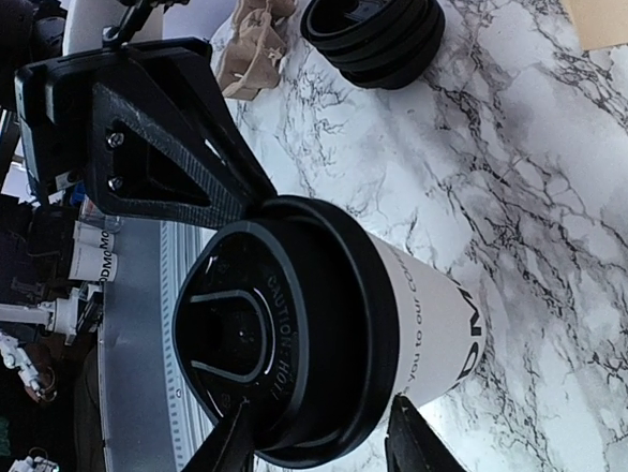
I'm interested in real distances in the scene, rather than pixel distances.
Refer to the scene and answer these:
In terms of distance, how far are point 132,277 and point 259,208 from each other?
22.48 inches

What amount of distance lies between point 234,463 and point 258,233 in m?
0.059

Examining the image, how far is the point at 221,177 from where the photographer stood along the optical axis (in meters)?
0.120

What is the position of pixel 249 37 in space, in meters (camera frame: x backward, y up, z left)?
(-0.379, 0.228, 0.075)

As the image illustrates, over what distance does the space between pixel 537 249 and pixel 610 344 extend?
0.196 feet

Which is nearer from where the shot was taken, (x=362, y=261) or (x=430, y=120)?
(x=362, y=261)

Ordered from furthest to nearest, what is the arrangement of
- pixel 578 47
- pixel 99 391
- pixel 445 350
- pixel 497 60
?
pixel 99 391 → pixel 497 60 → pixel 578 47 → pixel 445 350

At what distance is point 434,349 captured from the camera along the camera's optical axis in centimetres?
11.2

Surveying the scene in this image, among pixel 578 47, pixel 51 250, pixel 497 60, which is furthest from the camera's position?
pixel 51 250

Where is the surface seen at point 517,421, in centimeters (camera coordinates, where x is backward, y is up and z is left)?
(-14.5, -9.0, -9.8)

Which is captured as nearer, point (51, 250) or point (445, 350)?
point (445, 350)

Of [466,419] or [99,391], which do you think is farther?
[99,391]

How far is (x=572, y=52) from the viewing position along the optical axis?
0.508ft

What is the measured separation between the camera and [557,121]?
16.0 centimetres

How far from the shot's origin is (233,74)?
0.401 m

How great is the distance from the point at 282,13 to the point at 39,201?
0.359 metres

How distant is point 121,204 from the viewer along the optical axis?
0.470 feet

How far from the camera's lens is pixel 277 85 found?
37.0 centimetres

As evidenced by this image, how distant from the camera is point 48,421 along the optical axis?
716 mm

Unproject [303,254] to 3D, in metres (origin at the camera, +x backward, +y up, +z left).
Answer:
(-0.093, -0.005, 0.003)

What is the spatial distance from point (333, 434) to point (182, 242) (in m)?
0.414

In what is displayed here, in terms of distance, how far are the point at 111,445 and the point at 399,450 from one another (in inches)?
29.64

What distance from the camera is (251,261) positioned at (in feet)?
0.345
